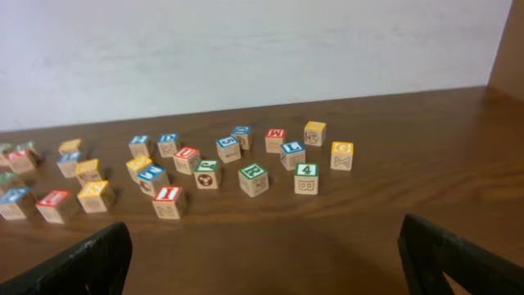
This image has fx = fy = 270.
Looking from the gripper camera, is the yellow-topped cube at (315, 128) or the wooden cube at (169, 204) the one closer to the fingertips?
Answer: wooden cube
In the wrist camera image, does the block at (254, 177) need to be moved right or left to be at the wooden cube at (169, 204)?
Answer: left
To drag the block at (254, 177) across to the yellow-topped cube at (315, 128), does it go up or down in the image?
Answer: up
